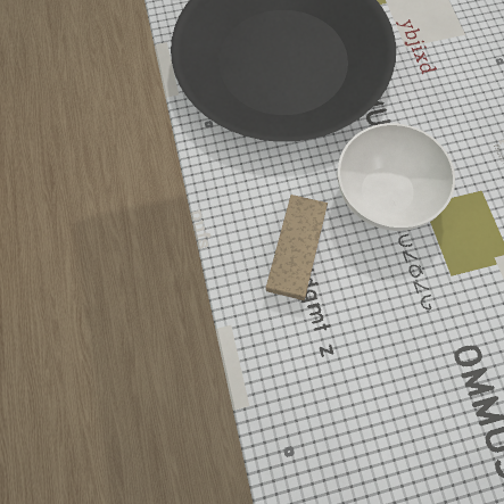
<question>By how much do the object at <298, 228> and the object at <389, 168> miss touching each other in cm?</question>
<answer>1.4 centimeters</answer>
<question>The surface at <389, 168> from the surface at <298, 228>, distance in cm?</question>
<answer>11.0 centimeters</answer>
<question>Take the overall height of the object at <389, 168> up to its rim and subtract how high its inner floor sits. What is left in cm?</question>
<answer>3.2 centimeters</answer>
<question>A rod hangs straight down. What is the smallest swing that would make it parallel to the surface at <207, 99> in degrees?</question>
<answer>62 deg</answer>
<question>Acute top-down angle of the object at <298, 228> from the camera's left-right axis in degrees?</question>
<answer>75 deg</answer>
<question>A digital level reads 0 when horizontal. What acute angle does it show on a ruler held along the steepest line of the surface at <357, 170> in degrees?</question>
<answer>35 deg</answer>
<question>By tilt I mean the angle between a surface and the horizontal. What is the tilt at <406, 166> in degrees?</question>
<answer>31 deg</answer>
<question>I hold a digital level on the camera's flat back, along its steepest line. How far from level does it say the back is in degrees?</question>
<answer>20 deg</answer>
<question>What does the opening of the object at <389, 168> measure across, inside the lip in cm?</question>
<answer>9.7 centimeters</answer>
